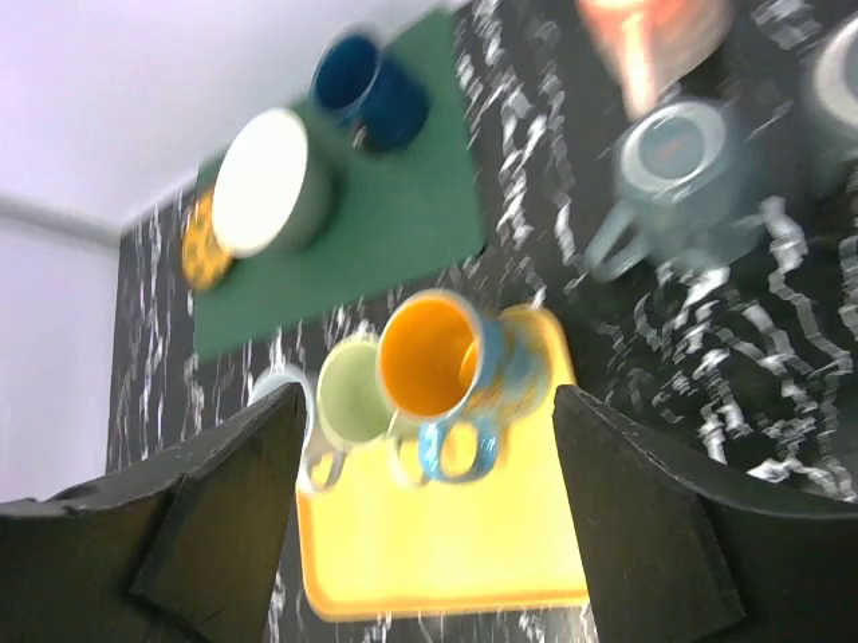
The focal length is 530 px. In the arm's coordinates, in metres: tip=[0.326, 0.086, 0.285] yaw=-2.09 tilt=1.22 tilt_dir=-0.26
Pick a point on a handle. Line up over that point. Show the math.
Handle: at (606, 268)
Going straight down, the gripper lands at: (657, 437)
Gap right in the picture: about -0.014 m
Gap up in the picture: about 0.120 m
Picture right, in the arm's axes = (cos(yaw), sin(yaw)) = (cos(-2.09), sin(-2.09)) = (-0.496, -0.868)
Picture up, in the arm's axes = (-sin(yaw), cos(yaw)) = (0.868, -0.496)
Move = gap right * picture right + gap up * picture up = -0.014 * (-0.496, -0.868) + 0.120 * (0.868, -0.496) = (0.111, -0.047) m
Goal = tip + move = (0.326, 0.086) + (0.111, -0.047) = (0.437, 0.039) m
Distance to move = sqrt(0.111^2 + (-0.047)^2) = 0.121 m
Lined up before moving (within 0.02 m)? 0.121 >= 0.02, so no
